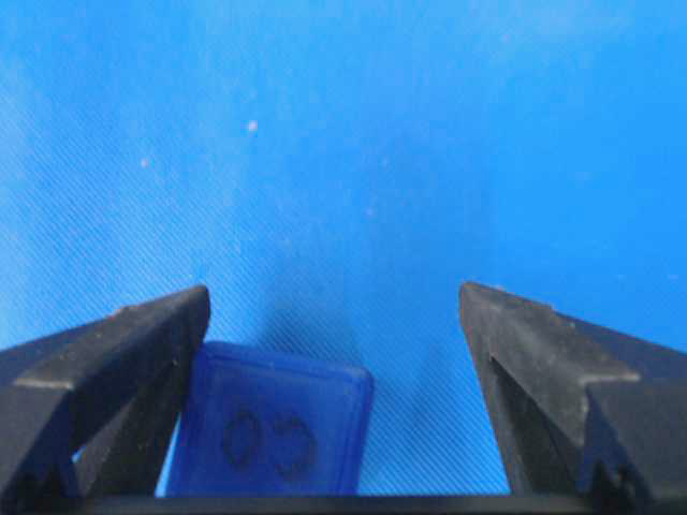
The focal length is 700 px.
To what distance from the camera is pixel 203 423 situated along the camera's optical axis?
5.54 inches

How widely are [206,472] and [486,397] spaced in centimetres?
5.7

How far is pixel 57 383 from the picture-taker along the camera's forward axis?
9.1cm

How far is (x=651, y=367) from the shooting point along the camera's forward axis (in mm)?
93

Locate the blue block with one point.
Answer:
(274, 430)

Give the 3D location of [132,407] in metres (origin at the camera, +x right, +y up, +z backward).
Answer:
(-0.038, -0.026, -0.127)

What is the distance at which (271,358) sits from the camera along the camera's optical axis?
0.14 meters

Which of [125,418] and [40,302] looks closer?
[125,418]

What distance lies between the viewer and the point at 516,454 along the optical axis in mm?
121

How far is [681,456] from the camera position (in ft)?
0.25

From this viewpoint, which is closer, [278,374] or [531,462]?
[531,462]

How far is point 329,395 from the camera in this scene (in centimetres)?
14.2

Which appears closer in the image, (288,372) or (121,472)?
(121,472)

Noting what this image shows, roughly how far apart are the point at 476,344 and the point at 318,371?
0.106 feet

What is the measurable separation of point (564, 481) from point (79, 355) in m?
0.08

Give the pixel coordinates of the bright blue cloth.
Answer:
[344, 141]

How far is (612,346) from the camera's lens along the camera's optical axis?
103mm

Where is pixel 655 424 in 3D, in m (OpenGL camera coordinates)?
(0.036, -0.018, -0.079)

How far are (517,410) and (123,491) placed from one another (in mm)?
70
